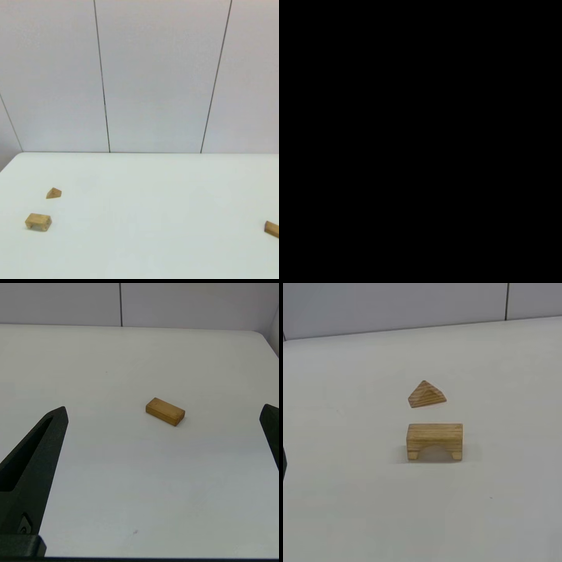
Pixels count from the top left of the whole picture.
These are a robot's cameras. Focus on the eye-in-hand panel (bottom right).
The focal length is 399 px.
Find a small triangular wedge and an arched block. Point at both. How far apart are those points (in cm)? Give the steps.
Small triangular wedge: at (426, 394), depth ≈ 52.3 cm
Arched block: at (435, 442), depth ≈ 42.4 cm
Offset in the image plane ≈ 6.9 cm
Depth offset = 52.3 - 42.4 = 9.9 cm
Total distance = √(offset in the image plane² + depth offset²) = √(6.9² + 9.9²) = 12.1 cm
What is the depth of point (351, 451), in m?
0.46
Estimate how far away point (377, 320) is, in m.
0.71
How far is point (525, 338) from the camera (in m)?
0.65
